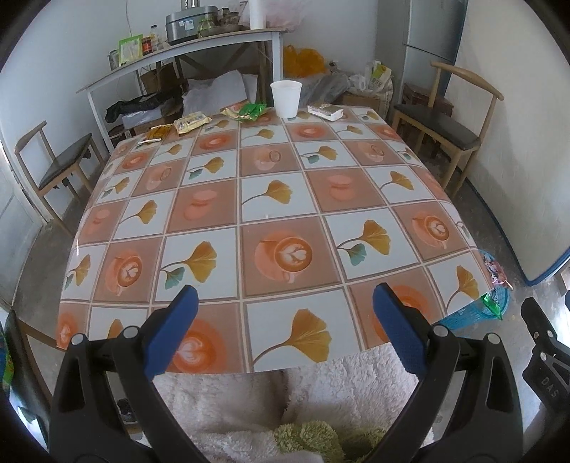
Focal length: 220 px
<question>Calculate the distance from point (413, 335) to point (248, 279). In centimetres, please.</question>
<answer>Straight line: 16.8 cm.</answer>
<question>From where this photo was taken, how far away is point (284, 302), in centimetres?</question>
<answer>I'd say 19.4 cm.</answer>
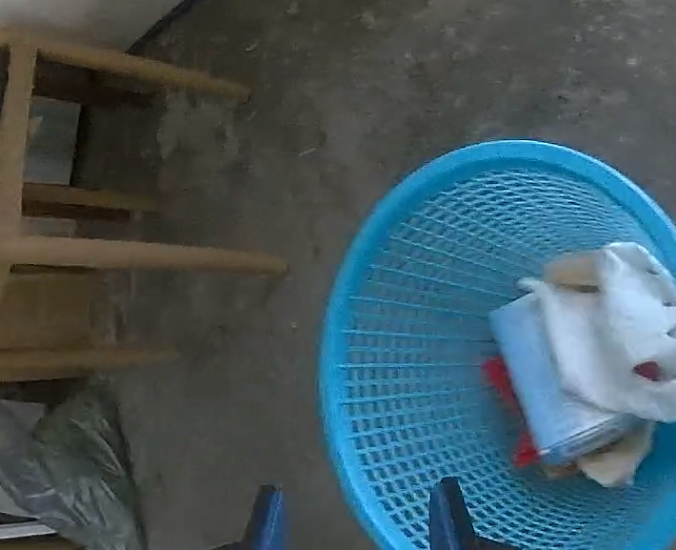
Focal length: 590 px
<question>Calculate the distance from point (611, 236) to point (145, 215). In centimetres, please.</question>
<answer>Straight line: 101.1 cm.</answer>
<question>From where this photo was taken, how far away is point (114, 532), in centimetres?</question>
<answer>I'd say 110.1 cm.</answer>
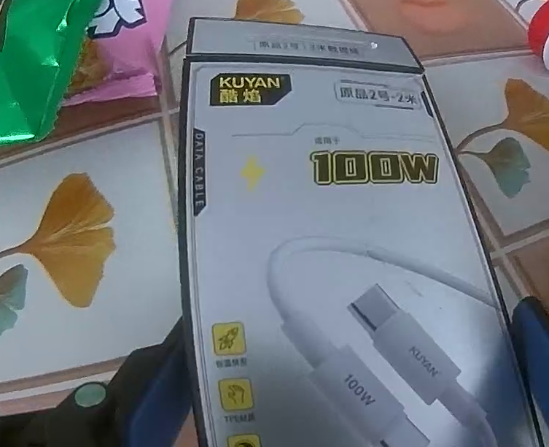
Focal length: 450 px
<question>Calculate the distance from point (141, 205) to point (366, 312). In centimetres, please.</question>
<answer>Straight line: 9.3 cm.</answer>
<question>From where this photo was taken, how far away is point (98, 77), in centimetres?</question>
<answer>I'd say 15.5 cm.</answer>
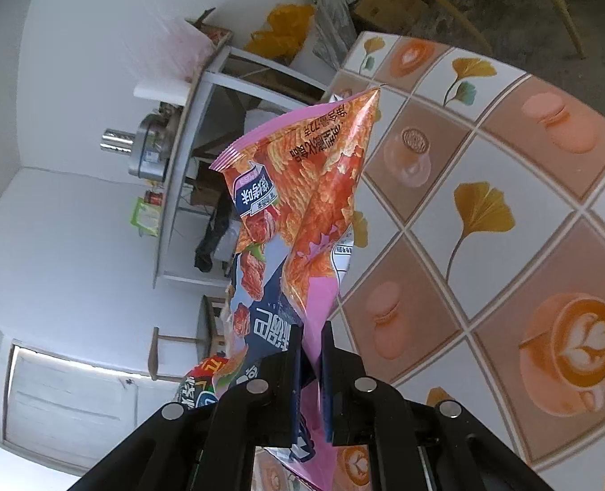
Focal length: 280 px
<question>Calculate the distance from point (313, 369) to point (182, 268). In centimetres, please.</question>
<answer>Straight line: 158.9 cm.</answer>
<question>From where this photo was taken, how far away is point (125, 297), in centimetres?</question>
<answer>I'd say 171.1 cm.</answer>
